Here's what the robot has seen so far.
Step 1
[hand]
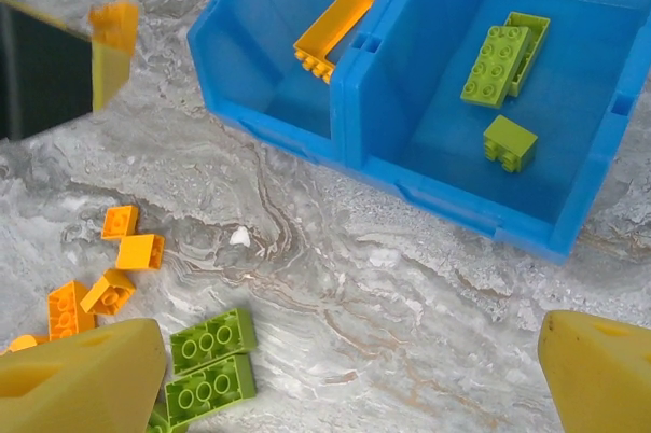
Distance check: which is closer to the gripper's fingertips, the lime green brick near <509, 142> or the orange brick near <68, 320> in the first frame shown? The lime green brick
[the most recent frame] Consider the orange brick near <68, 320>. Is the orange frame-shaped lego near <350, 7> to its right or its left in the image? Right
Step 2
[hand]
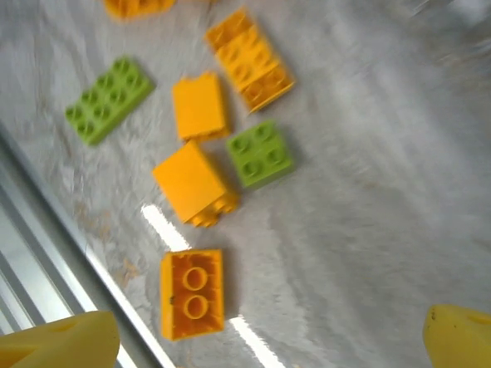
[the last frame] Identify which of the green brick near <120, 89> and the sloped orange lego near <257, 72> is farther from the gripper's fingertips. The green brick
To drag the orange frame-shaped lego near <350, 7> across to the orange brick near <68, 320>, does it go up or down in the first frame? Down
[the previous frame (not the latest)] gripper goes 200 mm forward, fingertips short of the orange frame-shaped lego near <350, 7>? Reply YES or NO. YES
